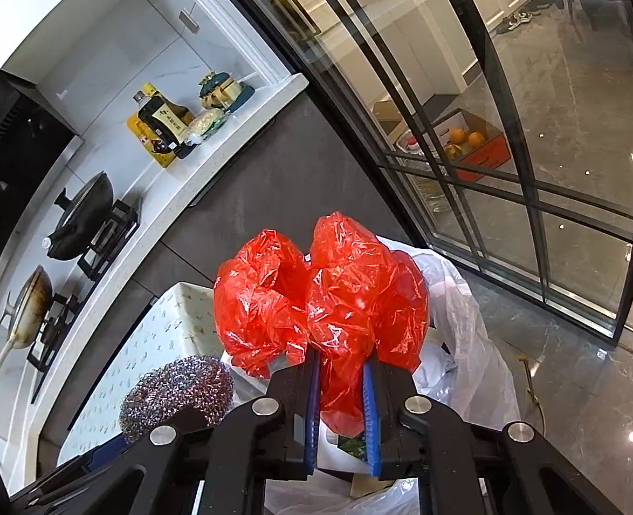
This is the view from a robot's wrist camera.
Does the point at (268, 260) appear deeper in the image than the point at (264, 193)? (yes/no)
No.
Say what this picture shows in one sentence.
A black gripper holds a crumpled red plastic bag above a bin lined with a white bag in a kitchen.
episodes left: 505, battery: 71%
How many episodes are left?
505 episodes
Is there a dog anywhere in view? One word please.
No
For this image, is the camera closer to the point at (303, 95) or not, when compared with the scrubber seen at (177, 392)? (yes/no)
No.
Which is at a greater distance from the camera, the point at (455, 172) or the crumpled red plastic bag seen at (339, 296)?
The point at (455, 172).
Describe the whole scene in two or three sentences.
It's a tilted view of a kitchen, with a gripper holding a red plastic bag over a white-bag-lined bin. A white counter with a gas stove, pans and bottles runs along the left, next to grey cabinets. On the right, a black-framed glass door looks onto a shiny tiled floor and a box with orange fruit in it.
